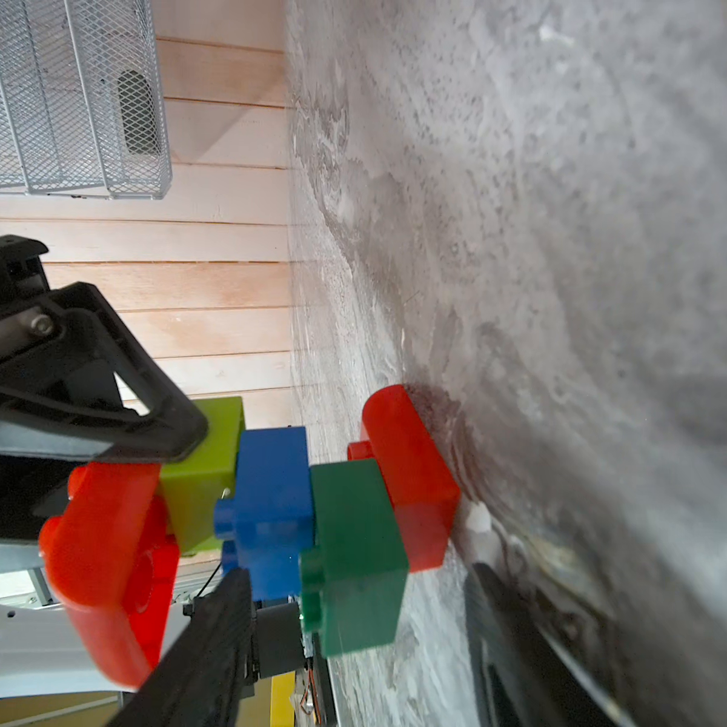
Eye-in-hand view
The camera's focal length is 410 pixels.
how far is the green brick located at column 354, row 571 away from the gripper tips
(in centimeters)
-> 1.1 centimeters
